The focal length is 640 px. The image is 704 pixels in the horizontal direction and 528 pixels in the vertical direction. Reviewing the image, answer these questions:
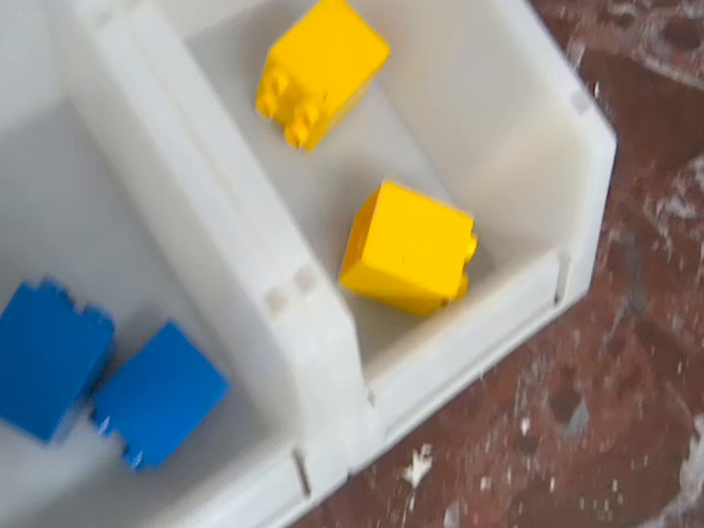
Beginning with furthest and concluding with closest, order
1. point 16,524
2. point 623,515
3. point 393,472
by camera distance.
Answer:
point 623,515, point 393,472, point 16,524

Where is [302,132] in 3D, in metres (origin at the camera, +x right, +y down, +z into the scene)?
(-0.021, -0.047, 0.262)

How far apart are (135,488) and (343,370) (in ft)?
0.308

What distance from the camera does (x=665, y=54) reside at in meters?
0.354

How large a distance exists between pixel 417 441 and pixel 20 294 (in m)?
0.157

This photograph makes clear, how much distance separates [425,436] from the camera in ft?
0.851

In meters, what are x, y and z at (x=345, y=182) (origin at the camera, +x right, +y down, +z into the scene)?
(-0.004, -0.030, 0.277)

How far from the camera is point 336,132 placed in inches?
11.13

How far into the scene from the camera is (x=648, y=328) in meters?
0.306

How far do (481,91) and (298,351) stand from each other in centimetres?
12.6

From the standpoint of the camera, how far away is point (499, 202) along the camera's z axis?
268mm

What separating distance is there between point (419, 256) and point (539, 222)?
0.050m

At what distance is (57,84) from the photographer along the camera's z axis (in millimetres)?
239

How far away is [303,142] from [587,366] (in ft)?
0.504

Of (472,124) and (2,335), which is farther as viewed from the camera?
(472,124)

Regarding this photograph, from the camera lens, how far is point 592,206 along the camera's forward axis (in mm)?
235

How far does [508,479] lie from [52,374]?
0.181 m

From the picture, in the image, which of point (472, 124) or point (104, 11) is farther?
point (472, 124)

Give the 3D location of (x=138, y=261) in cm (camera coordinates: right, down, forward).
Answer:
(-8.2, 0.0, 24.0)

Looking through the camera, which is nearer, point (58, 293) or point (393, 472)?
point (58, 293)

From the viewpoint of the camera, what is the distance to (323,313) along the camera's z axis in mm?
175

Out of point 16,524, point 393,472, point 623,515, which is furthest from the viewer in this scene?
point 623,515

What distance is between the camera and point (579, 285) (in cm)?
25.7
